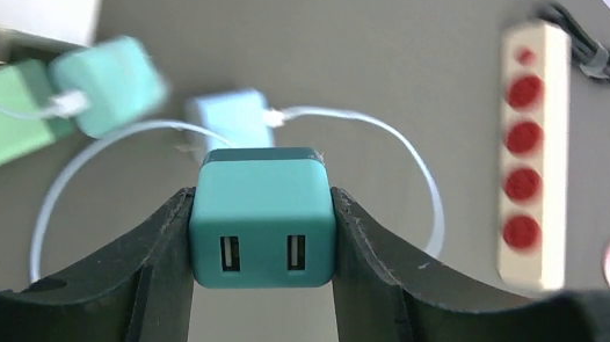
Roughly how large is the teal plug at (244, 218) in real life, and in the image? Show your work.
Actual size ≈ 3.8 cm
Endpoints: (190, 218), (334, 218)
Apparent size = 334 - 190 = 144 px
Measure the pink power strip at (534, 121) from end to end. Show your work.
Actual size ≈ 25.2 cm
Endpoints: (531, 288), (537, 21)
Apparent size = √((537 - 531)² + (288 - 21)²) = 267 px
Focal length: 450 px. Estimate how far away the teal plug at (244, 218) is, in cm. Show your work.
Distance = focal length × actual size / apparent size = 450 × 3.8 / 144 = 11.9 cm
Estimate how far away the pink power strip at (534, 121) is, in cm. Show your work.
Distance = focal length × actual size / apparent size = 450 × 25.2 / 267 = 42.5 cm
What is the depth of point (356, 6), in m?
0.36
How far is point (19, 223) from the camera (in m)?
0.24
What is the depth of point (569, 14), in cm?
48.2
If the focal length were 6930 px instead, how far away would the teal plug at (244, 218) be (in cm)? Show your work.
Distance = focal length × actual size / apparent size = 6930 × 3.8 / 144 = 182.9 cm
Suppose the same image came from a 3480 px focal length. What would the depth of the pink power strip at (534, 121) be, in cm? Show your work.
Distance = focal length × actual size / apparent size = 3480 × 25.2 / 267 = 328.4 cm
